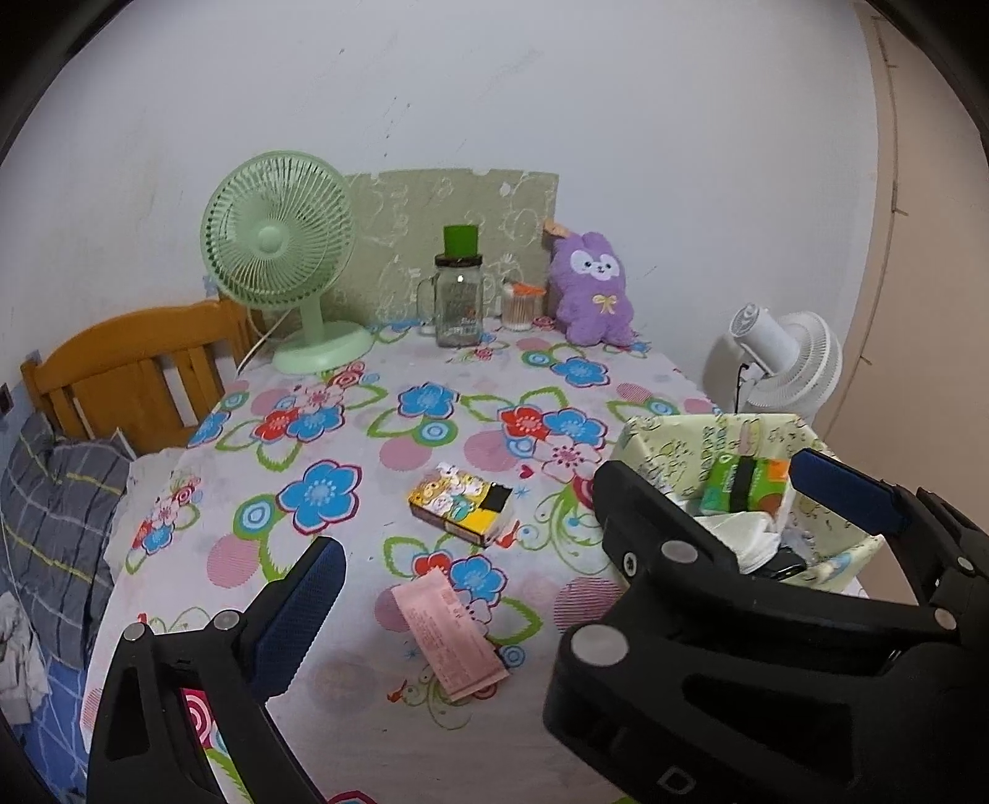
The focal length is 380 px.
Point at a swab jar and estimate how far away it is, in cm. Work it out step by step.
Location: (515, 307)
Edge pixels: (501, 304), (542, 308)
Size in the image = sqrt((542 - 501)^2 + (308 - 304)^2) = 41 px
Real size ≈ 7.1 cm
Depth = focal length * real size / size in the image = 380 * 7.1 / 41 = 65.8 cm
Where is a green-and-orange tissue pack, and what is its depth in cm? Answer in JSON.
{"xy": [748, 487], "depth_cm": 23.7}
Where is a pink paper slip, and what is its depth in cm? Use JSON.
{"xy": [444, 631], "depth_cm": 21.9}
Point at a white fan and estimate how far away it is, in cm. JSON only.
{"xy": [785, 364], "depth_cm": 64.6}
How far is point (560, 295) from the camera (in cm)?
65.2
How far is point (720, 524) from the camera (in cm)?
22.8
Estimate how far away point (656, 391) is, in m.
0.495
